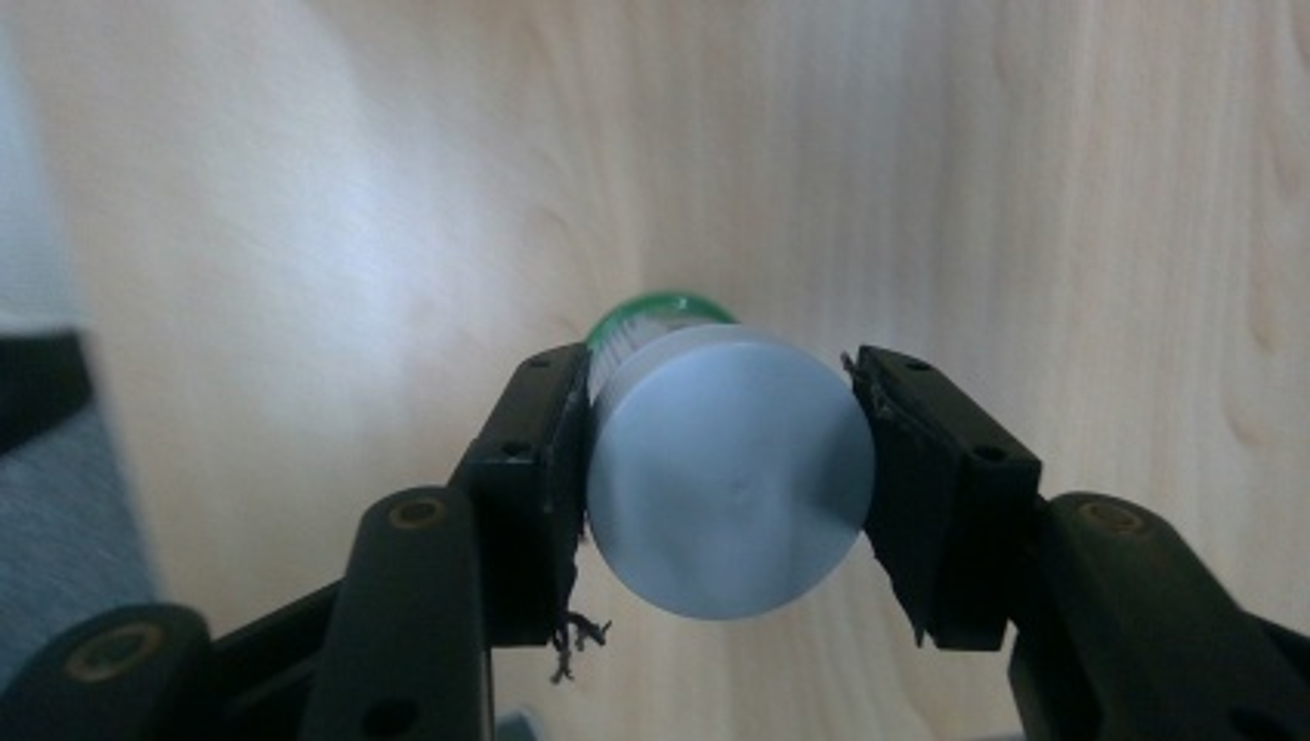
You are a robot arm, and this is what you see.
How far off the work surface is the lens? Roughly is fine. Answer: Approximately 192 mm.
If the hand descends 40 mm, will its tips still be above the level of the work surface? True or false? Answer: True.
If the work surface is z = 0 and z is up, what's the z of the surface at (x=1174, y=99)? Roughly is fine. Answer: Approximately 0 mm.
